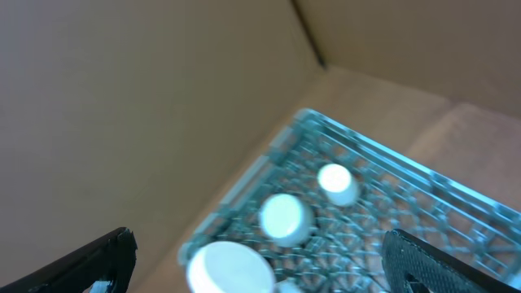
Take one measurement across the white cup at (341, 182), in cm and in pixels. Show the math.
Physical span ~ 6.1 cm
Opposite edges: (326, 193), (351, 176)
Apparent span = sqrt((351 - 326)**2 + (193 - 176)**2) = 30 px
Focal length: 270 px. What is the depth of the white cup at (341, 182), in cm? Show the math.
Distance from the camera = focal length * physical span / apparent span = 270 * 6.1 / 30 = 54.9 cm
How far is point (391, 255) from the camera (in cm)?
8.9
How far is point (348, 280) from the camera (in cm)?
52.6
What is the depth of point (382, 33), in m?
0.610
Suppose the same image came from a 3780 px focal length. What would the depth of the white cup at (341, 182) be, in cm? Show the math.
Distance from the camera = focal length * physical span / apparent span = 3780 * 6.1 / 30 = 768.6 cm
